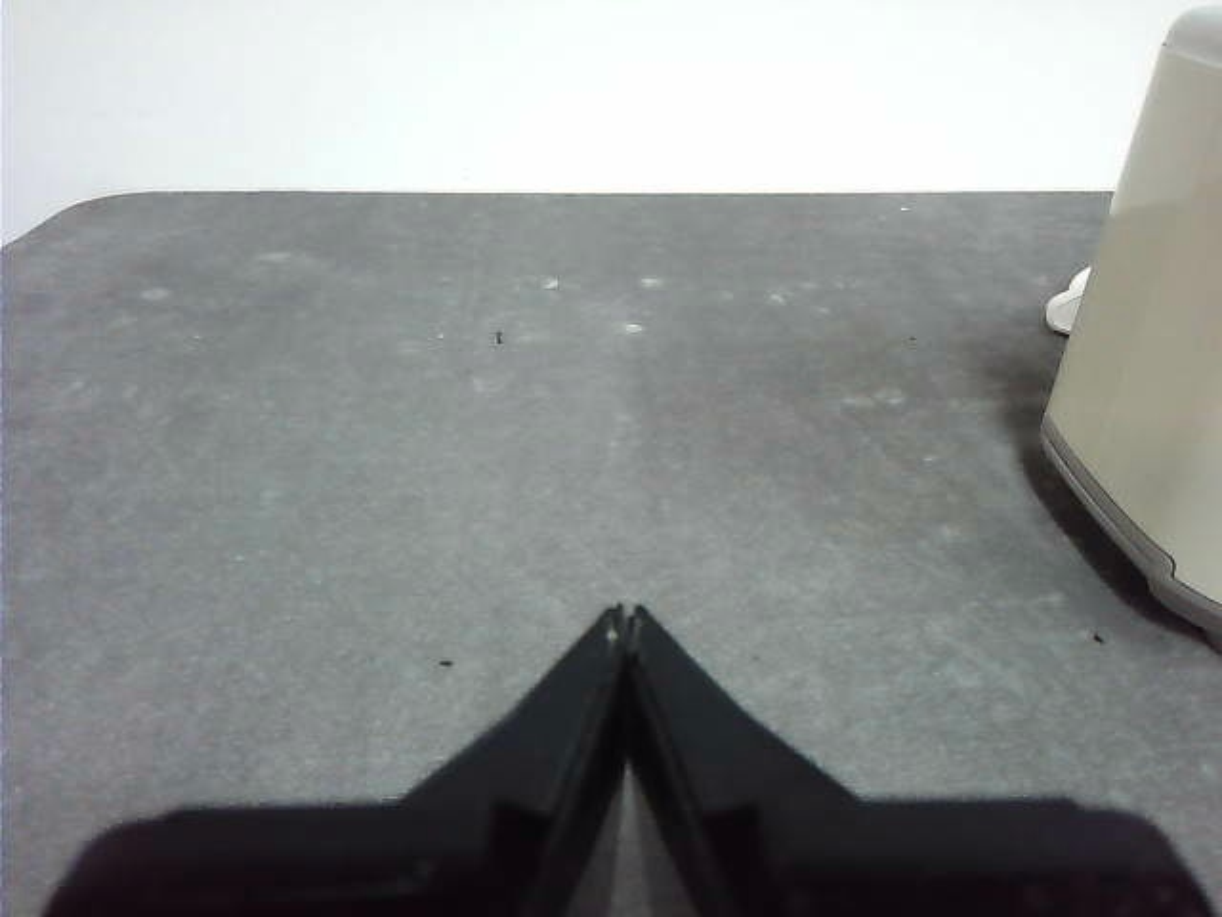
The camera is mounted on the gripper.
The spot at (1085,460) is 3.2 cm above the table.
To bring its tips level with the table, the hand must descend 12.1 cm.
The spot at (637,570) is 0.0 cm above the table.
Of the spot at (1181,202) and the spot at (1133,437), the spot at (1181,202) is higher.
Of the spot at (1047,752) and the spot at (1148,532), the spot at (1148,532) is higher.
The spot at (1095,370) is 6.3 cm above the table.
